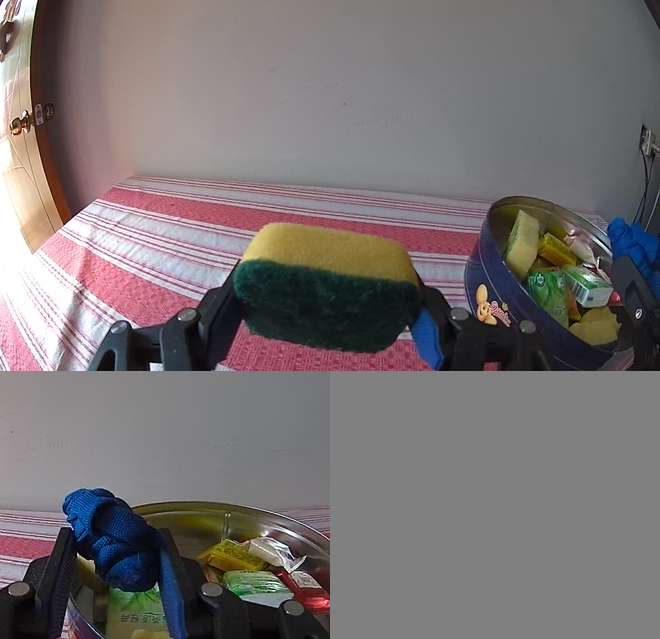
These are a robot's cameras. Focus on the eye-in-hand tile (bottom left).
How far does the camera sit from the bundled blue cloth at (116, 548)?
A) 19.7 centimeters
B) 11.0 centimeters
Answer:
B)
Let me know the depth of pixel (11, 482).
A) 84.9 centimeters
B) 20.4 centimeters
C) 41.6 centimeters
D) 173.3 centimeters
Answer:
C)
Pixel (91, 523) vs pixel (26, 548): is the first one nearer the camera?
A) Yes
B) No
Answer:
A)
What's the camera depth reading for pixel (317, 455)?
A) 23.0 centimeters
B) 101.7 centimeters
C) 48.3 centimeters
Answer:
C)
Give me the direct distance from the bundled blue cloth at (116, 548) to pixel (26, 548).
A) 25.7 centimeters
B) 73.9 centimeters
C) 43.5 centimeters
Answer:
A)
